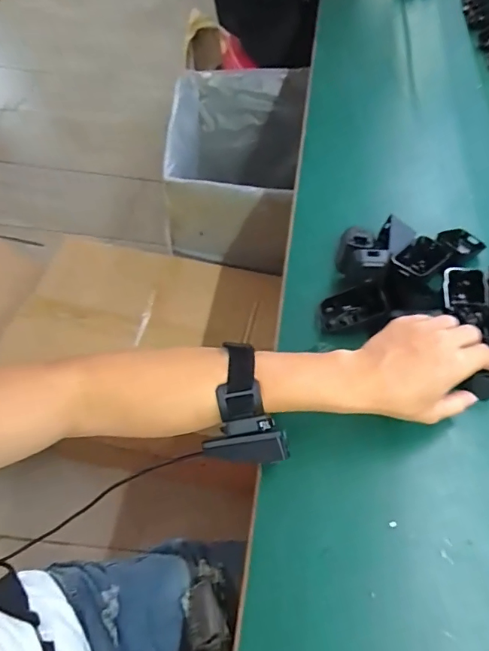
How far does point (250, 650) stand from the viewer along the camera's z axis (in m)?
0.344

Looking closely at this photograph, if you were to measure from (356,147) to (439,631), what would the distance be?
759 millimetres

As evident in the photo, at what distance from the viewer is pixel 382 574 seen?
0.358 meters

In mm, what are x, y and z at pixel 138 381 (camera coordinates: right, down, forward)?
(-79, 42, 363)

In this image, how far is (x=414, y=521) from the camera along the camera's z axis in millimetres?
375

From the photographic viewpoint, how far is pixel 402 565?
1.177 feet

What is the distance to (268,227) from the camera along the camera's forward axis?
835 mm

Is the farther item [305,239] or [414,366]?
[305,239]

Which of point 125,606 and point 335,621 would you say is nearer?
point 335,621

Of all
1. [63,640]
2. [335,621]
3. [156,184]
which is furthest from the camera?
[156,184]

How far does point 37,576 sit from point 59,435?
9.26 inches

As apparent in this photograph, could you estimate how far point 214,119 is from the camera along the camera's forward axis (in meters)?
1.085

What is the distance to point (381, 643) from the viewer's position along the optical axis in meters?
0.334

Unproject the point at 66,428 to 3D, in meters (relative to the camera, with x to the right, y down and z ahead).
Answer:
(-0.127, 0.074, 0.349)

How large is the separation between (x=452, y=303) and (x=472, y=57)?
61.0 centimetres

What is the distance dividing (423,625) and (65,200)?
193.3 cm

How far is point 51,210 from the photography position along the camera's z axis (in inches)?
76.61

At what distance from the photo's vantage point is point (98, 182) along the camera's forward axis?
182.9 cm

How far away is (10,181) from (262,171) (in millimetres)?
1315

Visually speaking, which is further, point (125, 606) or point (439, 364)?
point (125, 606)

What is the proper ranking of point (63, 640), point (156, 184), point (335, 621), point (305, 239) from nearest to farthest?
1. point (335, 621)
2. point (63, 640)
3. point (305, 239)
4. point (156, 184)

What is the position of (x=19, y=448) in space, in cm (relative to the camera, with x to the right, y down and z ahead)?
(-15.4, 8.5, 33.6)

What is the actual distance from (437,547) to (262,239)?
627 millimetres
